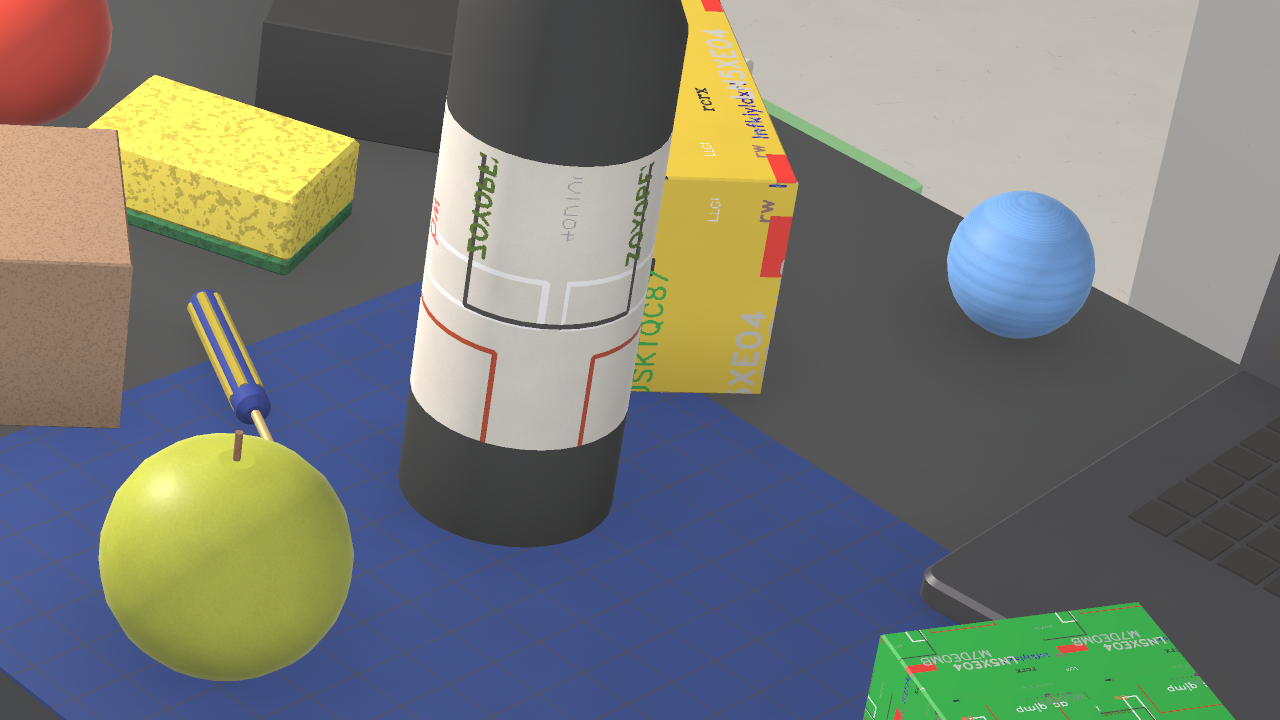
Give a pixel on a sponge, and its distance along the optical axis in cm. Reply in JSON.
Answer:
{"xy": [230, 174], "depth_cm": 150.3}

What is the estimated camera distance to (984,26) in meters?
3.92

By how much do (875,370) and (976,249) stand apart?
0.06 m

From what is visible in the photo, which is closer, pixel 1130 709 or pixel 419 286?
pixel 1130 709

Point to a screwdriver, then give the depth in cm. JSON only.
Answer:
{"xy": [230, 359], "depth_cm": 142.7}

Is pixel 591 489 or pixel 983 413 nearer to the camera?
pixel 591 489

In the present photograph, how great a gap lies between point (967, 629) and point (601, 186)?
0.19 meters

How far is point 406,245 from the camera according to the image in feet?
5.07

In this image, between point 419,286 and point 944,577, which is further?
point 419,286

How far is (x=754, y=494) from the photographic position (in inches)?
56.07

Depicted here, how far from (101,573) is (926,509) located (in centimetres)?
32.0

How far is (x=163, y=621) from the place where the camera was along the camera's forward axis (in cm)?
124.8

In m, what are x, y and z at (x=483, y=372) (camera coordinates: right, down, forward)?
(-0.052, 0.004, 1.341)

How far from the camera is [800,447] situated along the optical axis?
1.46m

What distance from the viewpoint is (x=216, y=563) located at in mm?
1240

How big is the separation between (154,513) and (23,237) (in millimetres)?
165

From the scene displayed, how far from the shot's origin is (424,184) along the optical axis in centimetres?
158.7

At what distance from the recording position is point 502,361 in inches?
52.63

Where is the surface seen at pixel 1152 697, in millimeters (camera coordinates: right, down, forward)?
(159, 105, 1241)
